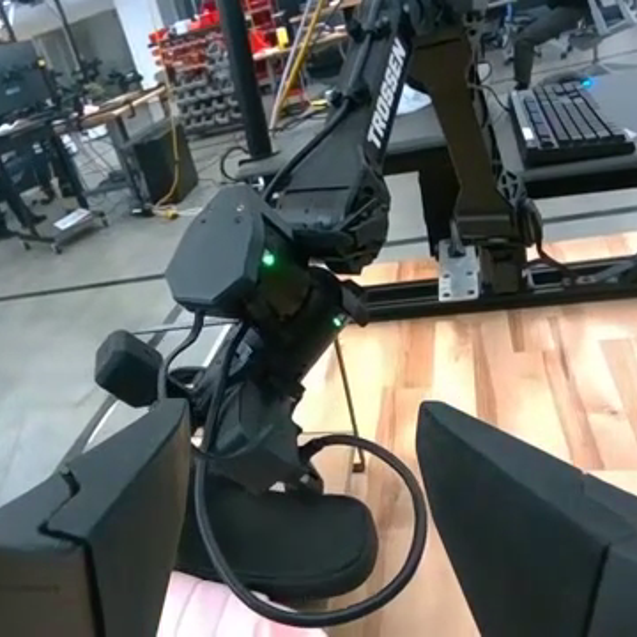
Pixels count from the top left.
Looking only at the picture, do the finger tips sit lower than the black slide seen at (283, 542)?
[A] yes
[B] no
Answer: B
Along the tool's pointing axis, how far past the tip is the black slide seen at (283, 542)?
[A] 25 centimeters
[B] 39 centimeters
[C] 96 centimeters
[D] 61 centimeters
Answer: A
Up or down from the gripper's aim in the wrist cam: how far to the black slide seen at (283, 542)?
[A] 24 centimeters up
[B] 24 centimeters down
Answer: B
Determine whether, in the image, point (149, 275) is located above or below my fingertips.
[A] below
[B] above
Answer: B
